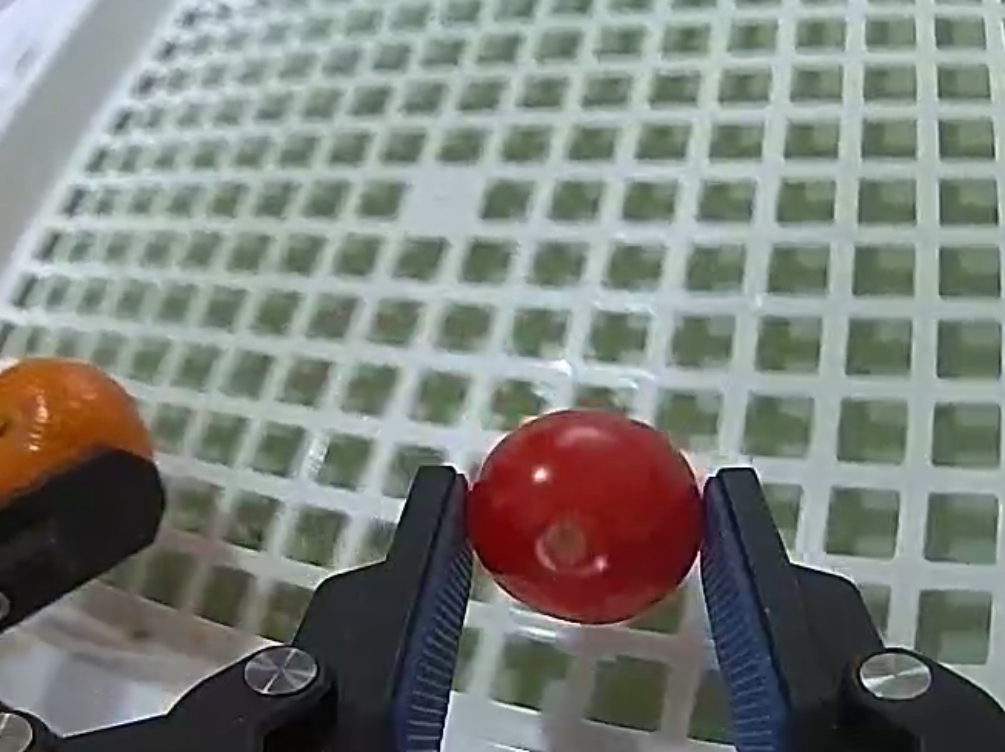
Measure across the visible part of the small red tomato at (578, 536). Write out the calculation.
Real size ≈ 2.6 cm
Endpoints: (554, 615), (617, 414)
Size in the image = √((617 - 554)² + (615 - 414)²) = 211 px
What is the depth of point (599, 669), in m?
0.137
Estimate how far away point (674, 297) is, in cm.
17.5
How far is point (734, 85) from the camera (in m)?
0.202
